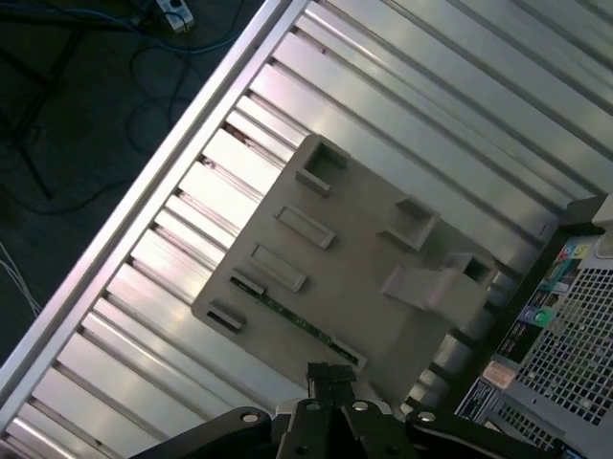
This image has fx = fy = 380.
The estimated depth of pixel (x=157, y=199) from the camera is 0.36 metres.
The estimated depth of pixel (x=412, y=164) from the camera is 0.37 metres.
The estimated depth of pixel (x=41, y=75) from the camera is 1.15 metres.
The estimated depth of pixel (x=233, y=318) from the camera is 0.33 metres.
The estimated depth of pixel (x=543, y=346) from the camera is 0.30 metres.
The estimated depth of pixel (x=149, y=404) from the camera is 0.36 metres.
